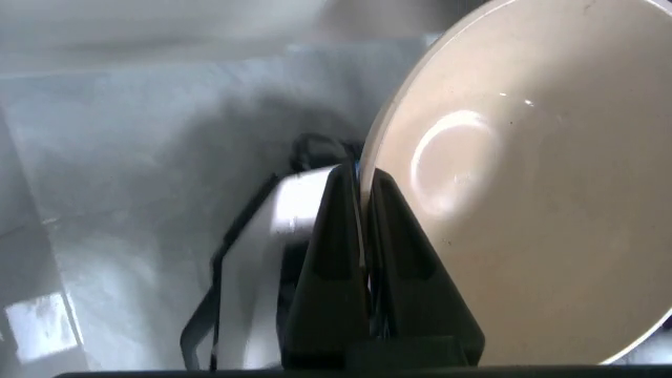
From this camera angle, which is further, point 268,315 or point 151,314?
point 151,314

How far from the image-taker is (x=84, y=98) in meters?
0.54

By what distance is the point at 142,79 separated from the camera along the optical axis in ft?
1.85

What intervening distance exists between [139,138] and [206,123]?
11.4 cm

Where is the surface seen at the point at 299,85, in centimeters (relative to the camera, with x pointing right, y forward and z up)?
(-7.1, 67.0, 20.9)

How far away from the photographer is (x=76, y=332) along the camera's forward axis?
607mm

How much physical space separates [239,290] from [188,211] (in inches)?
9.56

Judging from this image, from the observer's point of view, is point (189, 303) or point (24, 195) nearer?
point (24, 195)

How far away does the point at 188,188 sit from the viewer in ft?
2.07

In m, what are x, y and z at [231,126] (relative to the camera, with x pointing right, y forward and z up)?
(-0.195, 0.638, 0.123)

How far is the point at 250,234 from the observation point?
0.46 meters

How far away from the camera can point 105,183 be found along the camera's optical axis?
1.891ft

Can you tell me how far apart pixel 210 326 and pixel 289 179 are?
0.796 feet

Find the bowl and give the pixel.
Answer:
(526, 179)

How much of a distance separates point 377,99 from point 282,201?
15.19 inches

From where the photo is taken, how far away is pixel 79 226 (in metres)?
0.58

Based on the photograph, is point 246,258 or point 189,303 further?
point 189,303

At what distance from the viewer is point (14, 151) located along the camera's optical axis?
0.52m
